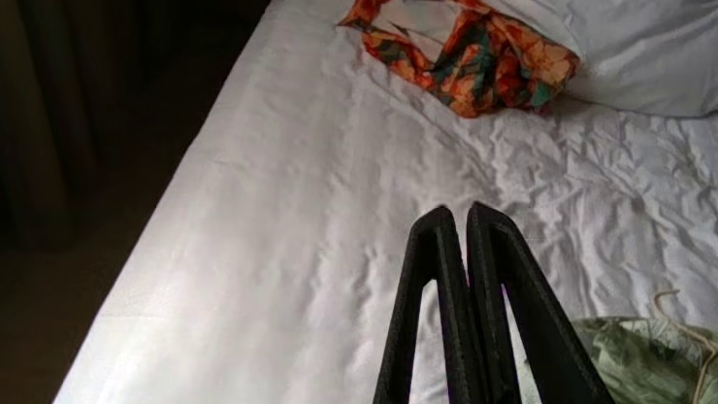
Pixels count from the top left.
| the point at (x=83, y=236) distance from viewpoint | 158 centimetres. |
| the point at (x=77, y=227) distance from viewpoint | 158 centimetres. |
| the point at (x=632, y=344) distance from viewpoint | 69 centimetres. |
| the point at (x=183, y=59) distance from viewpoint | 217 centimetres. |
